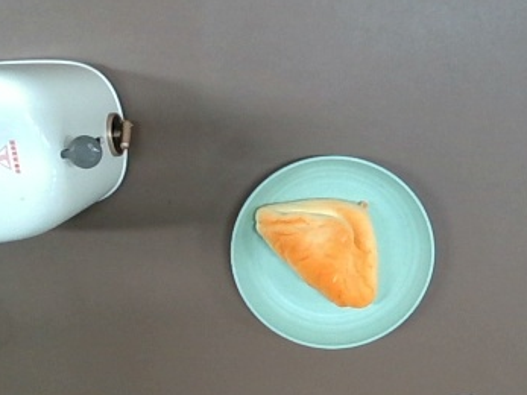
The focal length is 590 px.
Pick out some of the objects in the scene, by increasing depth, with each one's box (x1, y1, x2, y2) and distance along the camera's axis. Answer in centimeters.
bread slice: [255, 199, 378, 308], 54.9 cm
light green plate: [231, 156, 434, 348], 59.8 cm

